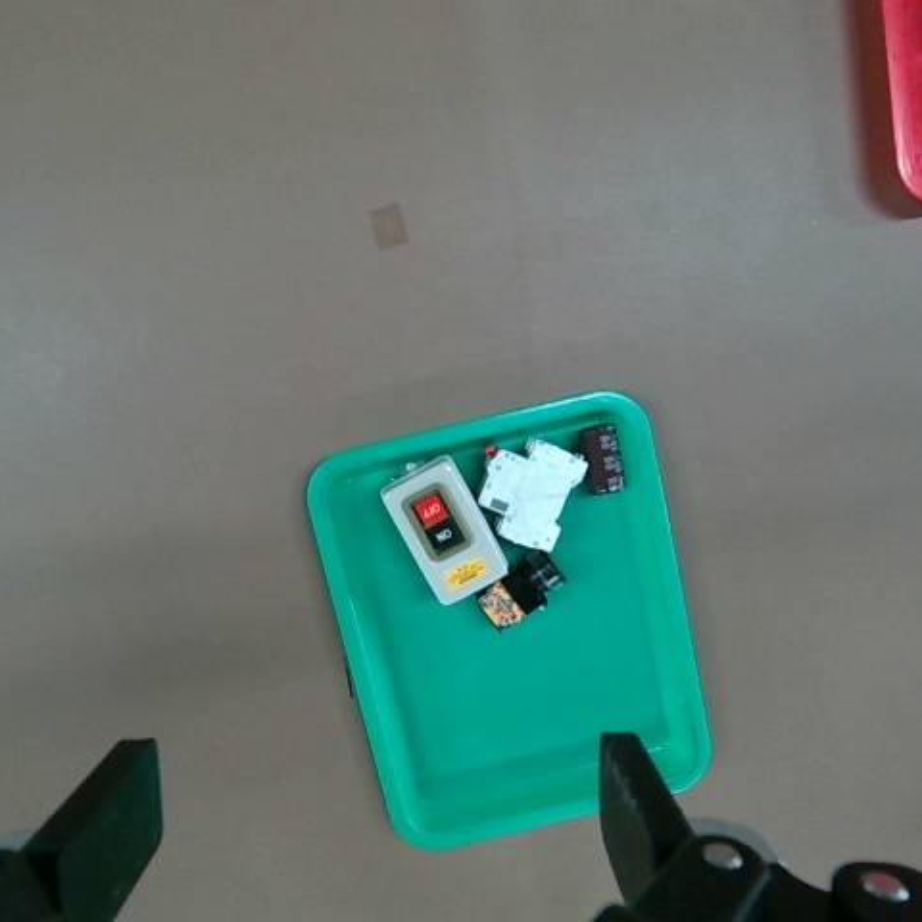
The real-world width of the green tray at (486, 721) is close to 26 cm.
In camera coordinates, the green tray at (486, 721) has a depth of 60 cm.
